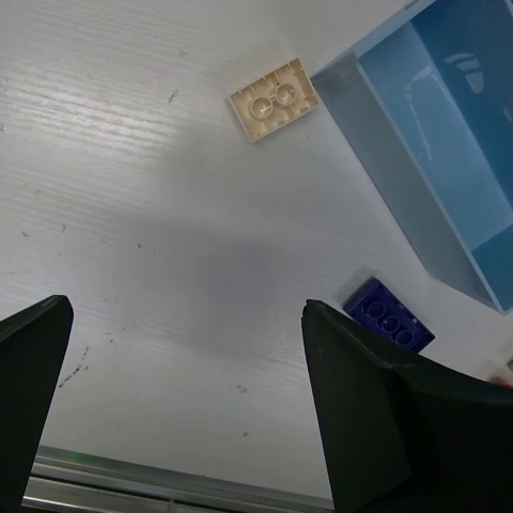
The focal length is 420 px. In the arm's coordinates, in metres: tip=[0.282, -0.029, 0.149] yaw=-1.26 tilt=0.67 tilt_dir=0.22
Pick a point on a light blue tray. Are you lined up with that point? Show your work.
Light blue tray: at (432, 98)
Spot straight below the gripper: (177, 242)
Gap right in the image: about 0.163 m
Gap up in the image: about 0.094 m
Image right, in the arm's axes = (cos(yaw), sin(yaw)) = (cos(-1.26), sin(-1.26)) = (0.306, -0.952)
Image up, in the arm's axes = (-sin(yaw), cos(yaw)) = (0.952, 0.306)
Move = gap right * image right + gap up * image up = 0.163 * (0.306, -0.952) + 0.094 * (0.952, 0.306) = (0.139, -0.126) m
New position = tip + move = (0.282, -0.029) + (0.139, -0.126) = (0.421, -0.155) m
Distance to move = sqrt(0.139^2 + (-0.126)^2) = 0.188 m
Lined up (within 0.02 m)? 0.188 >= 0.02, so no
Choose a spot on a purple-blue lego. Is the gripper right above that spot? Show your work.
Purple-blue lego: at (373, 307)
Spot straight below the gripper: (177, 242)
Gap right in the image: about 0.136 m
Gap up in the image: about -0.046 m
Image right, in the arm's axes = (cos(yaw), sin(yaw)) = (cos(-1.26), sin(-1.26)) = (0.306, -0.952)
Image up, in the arm's axes = (-sin(yaw), cos(yaw)) = (0.952, 0.306)
Move = gap right * image right + gap up * image up = 0.136 * (0.306, -0.952) + (-0.046) * (0.952, 0.306) = (-0.002, -0.144) m
New position = tip + move = (0.282, -0.029) + (-0.002, -0.144) = (0.280, -0.173) m
Distance to move = sqrt((-0.002)^2 + (-0.144)^2) = 0.144 m
Lined up (within 0.02 m)? 0.144 >= 0.02, so no
